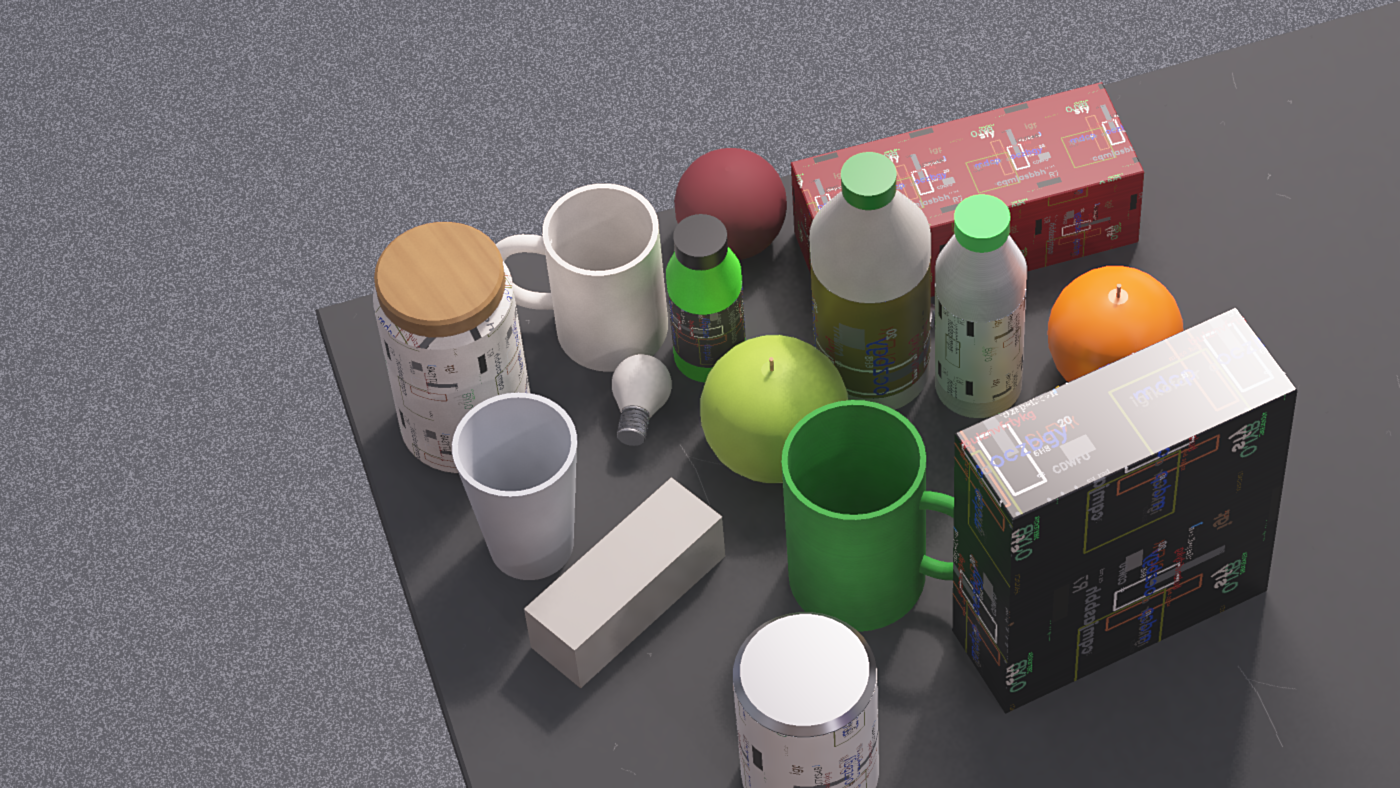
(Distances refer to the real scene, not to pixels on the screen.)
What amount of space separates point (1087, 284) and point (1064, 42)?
1.403 meters

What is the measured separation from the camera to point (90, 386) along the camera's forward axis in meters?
3.164

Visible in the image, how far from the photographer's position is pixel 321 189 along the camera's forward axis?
328.2 cm

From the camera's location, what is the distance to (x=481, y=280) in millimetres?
1892

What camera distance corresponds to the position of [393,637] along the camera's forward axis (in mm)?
2994

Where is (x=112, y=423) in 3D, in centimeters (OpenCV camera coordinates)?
(-53.0, 2.7, 313.9)

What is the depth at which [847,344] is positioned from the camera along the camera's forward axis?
1.956 meters

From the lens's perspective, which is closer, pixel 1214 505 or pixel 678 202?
pixel 1214 505

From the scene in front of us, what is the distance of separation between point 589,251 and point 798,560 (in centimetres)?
25.5

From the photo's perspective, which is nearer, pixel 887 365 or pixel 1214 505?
pixel 1214 505

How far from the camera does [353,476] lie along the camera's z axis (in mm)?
3092

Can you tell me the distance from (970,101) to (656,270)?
1.361 m

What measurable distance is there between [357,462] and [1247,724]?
4.490ft

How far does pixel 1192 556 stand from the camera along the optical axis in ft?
6.069

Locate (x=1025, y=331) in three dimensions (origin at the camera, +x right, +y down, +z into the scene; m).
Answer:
(0.190, -0.037, 2.034)

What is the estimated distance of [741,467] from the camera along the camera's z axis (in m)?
1.946

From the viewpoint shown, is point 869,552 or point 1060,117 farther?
point 1060,117

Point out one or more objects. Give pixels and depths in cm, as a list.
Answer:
- mug (591, 296): 197.4 cm
- bulb (639, 395): 198.8 cm
